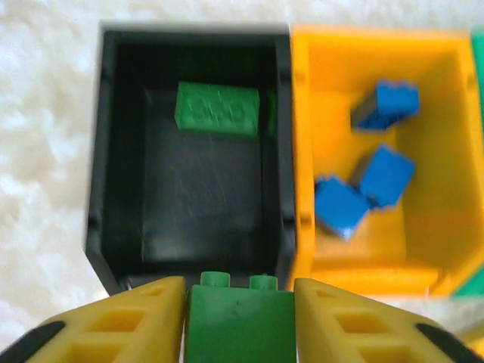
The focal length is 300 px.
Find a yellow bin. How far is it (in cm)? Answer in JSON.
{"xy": [302, 151], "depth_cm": 17.7}
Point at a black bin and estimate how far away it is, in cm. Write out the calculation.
Location: (113, 151)
Opposite edges: (93, 159), (292, 159)
Span in pixels = 292 - 93 = 199 px
Real span: about 11.7 cm
Distance = focal length * real span / span in pixels = 300 * 11.7 / 199 = 17.6 cm
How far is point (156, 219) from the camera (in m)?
0.243
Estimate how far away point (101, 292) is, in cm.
23.7
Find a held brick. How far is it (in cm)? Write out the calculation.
Location: (240, 333)
Opposite edges: (188, 317), (294, 317)
Span in pixels = 294 - 188 = 106 px
Real span: about 3.0 cm
Distance = focal length * real span / span in pixels = 300 * 3.0 / 106 = 8.5 cm
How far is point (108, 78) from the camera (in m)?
0.180
